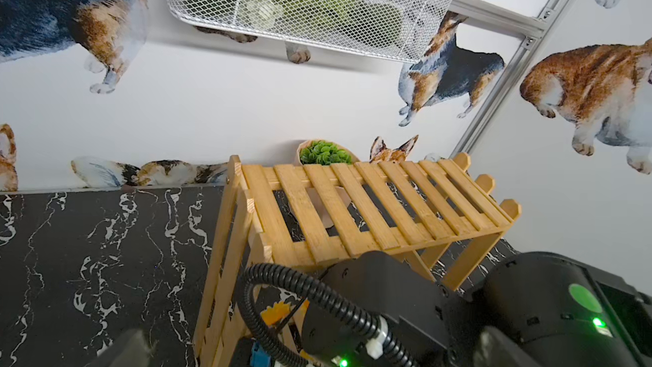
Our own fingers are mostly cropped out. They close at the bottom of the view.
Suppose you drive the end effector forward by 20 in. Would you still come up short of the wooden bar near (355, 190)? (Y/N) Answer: N.
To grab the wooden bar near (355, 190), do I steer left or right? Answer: Right.
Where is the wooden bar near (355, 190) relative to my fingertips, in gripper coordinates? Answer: 1.5 in right, then 3.0 in down, then 7.8 in forward.
